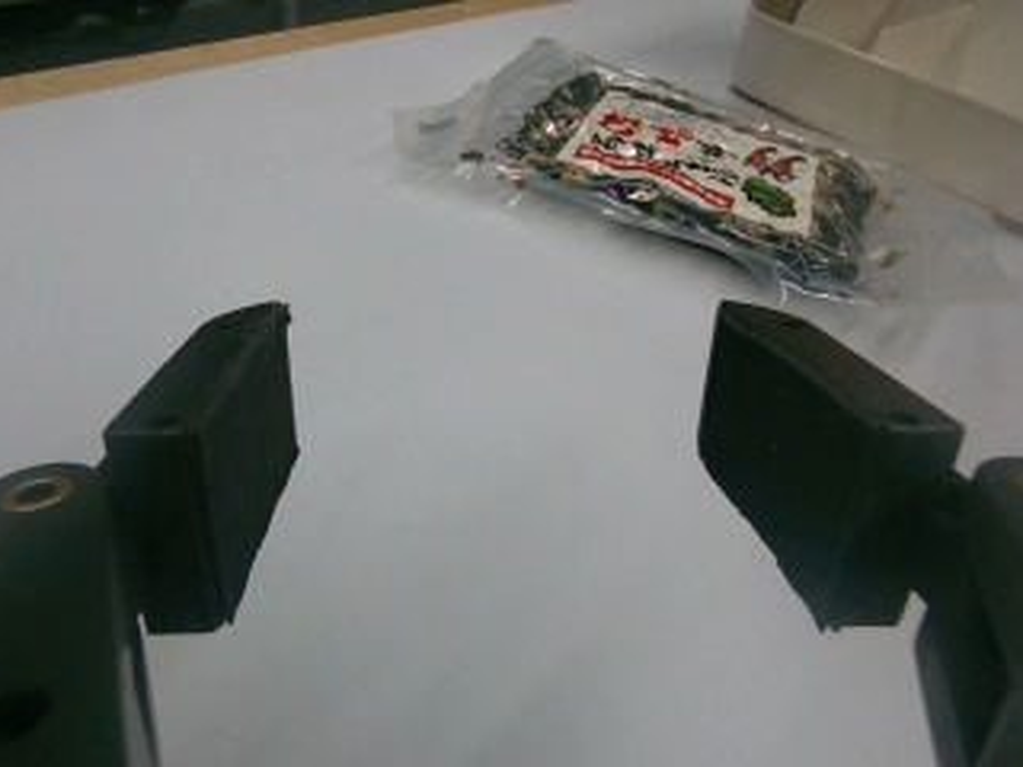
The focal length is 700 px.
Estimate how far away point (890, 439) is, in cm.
7.3
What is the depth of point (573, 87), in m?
0.39
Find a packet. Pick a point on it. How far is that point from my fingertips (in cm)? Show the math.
Where the fingertips would meet: at (487, 354), depth: about 10.8 cm
Packet: at (573, 129), depth: about 35.4 cm
Ahead = object depth - fingertip depth = 35.4 - 10.8 = 24.6 cm
Right of the fingertips: about 5.5 cm
Down from the fingertips: about -12.6 cm
Total distance = sqrt(ahead^2 + right^2 + down^2) = sqrt(24.6^2 + 5.5^2 + (-12.6)^2) = 28.2 cm
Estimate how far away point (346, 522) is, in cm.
19.6
